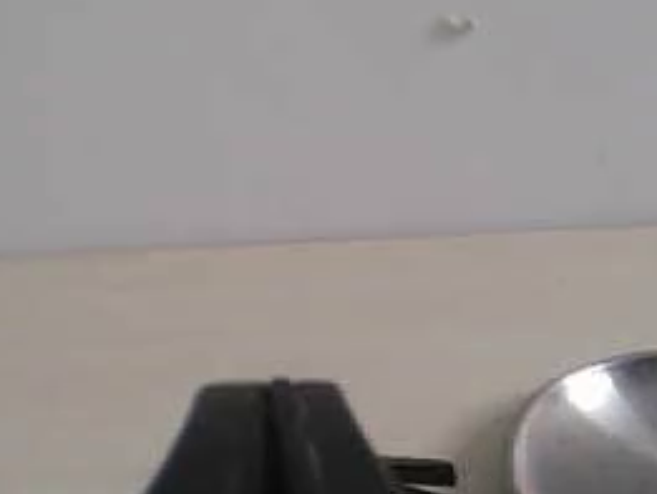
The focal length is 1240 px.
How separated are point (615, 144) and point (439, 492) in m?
0.29

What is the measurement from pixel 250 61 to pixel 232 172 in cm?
6.7

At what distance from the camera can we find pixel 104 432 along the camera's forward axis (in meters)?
0.54

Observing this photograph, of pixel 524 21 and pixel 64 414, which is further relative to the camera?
pixel 524 21

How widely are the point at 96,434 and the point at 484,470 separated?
0.17 meters

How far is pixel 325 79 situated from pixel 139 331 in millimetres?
171

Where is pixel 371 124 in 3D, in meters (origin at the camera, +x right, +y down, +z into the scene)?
(0.024, -0.068, 0.691)

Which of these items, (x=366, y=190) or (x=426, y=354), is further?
(x=366, y=190)

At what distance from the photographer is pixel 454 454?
0.53 metres

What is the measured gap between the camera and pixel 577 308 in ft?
2.11

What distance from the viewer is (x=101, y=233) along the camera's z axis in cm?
70.7

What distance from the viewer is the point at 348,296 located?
2.154 feet

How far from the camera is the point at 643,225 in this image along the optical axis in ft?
2.41

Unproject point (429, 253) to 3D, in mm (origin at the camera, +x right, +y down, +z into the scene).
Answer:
(57, 3, 704)

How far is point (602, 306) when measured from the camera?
0.65 metres

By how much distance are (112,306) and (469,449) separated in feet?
0.70

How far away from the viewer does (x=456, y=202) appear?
0.72m

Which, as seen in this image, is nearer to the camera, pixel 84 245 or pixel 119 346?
pixel 119 346

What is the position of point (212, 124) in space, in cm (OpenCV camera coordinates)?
(-6.4, -6.8, 68.1)

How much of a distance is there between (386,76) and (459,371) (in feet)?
0.58

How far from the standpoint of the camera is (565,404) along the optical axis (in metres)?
0.54
